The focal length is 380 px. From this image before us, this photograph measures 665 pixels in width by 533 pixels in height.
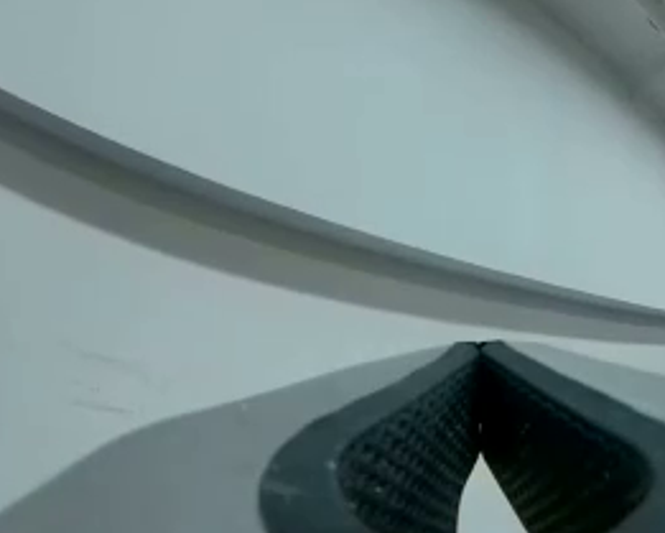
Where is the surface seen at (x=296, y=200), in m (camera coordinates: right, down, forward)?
(-0.091, -0.160, 0.981)

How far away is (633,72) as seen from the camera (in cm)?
190.2

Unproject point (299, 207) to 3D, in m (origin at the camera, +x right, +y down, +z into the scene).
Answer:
(-0.084, -0.142, 0.981)

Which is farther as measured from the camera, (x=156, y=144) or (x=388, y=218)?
(x=388, y=218)

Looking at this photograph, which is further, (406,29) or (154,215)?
(406,29)

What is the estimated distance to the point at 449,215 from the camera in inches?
45.22

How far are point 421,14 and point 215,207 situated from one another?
1060 millimetres

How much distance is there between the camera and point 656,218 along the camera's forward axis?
1.718 m

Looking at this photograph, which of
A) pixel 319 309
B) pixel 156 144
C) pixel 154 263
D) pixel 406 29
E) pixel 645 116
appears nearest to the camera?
pixel 156 144

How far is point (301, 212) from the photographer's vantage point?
3.233ft

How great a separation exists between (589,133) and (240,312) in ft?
5.910

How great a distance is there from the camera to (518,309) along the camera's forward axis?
4.589ft

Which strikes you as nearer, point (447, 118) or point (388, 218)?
point (388, 218)

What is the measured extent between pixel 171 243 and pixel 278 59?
0.567 meters

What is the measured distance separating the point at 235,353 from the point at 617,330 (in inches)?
67.76

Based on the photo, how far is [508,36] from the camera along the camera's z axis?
1.481 meters

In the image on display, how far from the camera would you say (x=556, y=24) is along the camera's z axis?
1.733 m

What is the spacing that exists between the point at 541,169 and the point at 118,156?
1442mm

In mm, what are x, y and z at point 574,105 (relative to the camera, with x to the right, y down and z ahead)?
(1227, -801, 1592)

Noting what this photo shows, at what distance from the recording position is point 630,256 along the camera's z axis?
4.972 feet

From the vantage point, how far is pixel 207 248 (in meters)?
1.049

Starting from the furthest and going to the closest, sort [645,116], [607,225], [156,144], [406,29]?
[645,116], [607,225], [406,29], [156,144]

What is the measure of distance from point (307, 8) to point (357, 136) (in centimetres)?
46.8
